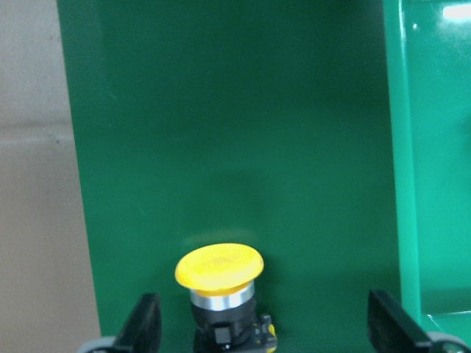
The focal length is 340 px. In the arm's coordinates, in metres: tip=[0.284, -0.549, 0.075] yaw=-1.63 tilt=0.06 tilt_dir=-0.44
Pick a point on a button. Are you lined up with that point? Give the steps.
Button: at (219, 267)
Where the gripper would land: (262, 298)
Error right in the image ≈ -0.020 m
Error up in the image ≈ 0.021 m
Image right, in the arm's axes = (cos(yaw), sin(yaw)) = (cos(-1.63), sin(-1.63)) = (-0.059, -0.998)
Image up, in the arm's axes = (-sin(yaw), cos(yaw)) = (0.998, -0.059)
Move = error right × image right + error up × image up = -0.020 × (-0.059, -0.998) + 0.021 × (0.998, -0.059) = (0.022, 0.019) m
New position = tip + move = (0.284, -0.549) + (0.022, 0.019) = (0.306, -0.530) m
Distance to move = √(0.022² + 0.019²) = 0.029 m
Lined up (within 0.02 m)? 0.029 ≥ 0.02, so no
